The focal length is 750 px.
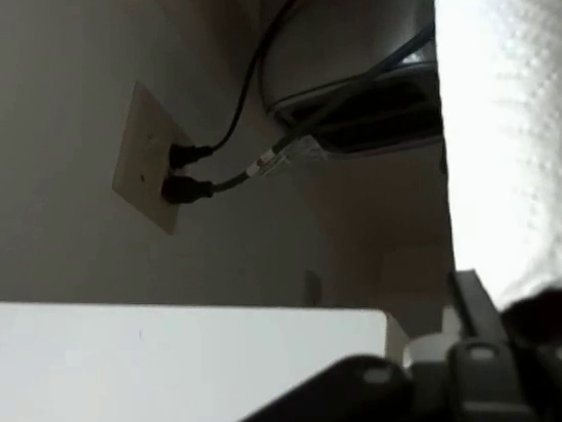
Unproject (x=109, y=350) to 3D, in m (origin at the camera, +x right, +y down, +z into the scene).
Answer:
(-0.074, 0.061, 0.334)

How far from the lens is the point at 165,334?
329 millimetres

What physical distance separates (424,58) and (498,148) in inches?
19.41

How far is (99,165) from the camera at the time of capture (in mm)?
687

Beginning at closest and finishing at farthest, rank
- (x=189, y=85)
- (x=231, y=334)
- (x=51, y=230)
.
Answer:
(x=231, y=334)
(x=51, y=230)
(x=189, y=85)

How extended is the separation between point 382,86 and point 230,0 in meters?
0.261

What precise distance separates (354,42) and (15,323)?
421mm

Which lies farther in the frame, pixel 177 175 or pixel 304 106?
pixel 177 175

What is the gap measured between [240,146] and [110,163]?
19.6 cm

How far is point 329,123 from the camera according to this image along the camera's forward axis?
2.485ft

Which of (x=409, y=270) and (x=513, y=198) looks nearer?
(x=513, y=198)

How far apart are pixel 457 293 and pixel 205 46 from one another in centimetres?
71.0

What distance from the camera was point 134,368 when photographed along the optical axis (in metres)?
0.327

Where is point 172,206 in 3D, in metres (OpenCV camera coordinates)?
(-0.111, -0.004, 0.796)

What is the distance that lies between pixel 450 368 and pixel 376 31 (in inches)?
22.66

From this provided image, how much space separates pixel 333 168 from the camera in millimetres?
1170

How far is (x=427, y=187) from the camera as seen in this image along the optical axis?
49.00 inches

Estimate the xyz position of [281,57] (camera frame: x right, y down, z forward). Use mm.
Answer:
(1, -147, 728)

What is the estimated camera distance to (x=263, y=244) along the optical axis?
1011mm

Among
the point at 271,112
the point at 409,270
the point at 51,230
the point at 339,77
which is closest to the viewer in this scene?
the point at 51,230

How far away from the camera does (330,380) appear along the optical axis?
117 mm

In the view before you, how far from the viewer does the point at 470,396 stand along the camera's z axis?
0.346 feet
